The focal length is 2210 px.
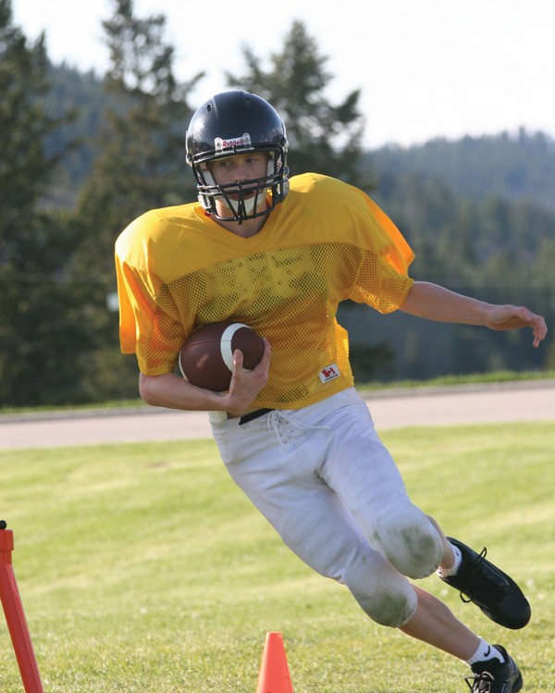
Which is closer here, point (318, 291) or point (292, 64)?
point (318, 291)

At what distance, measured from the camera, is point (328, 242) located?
8383 millimetres

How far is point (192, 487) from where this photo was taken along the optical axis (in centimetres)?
2594

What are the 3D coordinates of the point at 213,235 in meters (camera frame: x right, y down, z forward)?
(-0.24, -0.41, 8.18)

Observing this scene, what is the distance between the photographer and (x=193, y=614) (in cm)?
1391

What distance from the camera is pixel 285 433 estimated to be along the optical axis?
8.30m

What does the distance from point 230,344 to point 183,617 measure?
19.9 ft

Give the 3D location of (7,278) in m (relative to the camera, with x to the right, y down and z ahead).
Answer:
(-8.64, -2.19, 70.87)

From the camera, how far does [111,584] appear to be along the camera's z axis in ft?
65.2

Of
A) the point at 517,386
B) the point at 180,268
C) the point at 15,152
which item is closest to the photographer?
the point at 180,268

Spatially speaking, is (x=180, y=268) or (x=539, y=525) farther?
(x=539, y=525)

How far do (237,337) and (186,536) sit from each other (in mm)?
15232

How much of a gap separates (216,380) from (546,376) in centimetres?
3445

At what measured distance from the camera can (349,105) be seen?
7937 centimetres

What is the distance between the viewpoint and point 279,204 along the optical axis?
8445 mm

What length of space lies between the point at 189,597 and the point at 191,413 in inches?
773

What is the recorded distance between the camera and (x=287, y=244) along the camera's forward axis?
8258 mm

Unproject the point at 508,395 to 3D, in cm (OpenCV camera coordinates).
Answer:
(389, 83, 3725)

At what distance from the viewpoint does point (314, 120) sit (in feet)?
262

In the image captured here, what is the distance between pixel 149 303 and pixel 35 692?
170 centimetres

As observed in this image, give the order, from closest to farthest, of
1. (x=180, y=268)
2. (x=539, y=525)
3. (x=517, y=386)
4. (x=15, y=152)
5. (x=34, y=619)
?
(x=180, y=268), (x=34, y=619), (x=539, y=525), (x=517, y=386), (x=15, y=152)

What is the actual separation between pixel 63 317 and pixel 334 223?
65.1 metres

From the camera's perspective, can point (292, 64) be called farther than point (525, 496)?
Yes
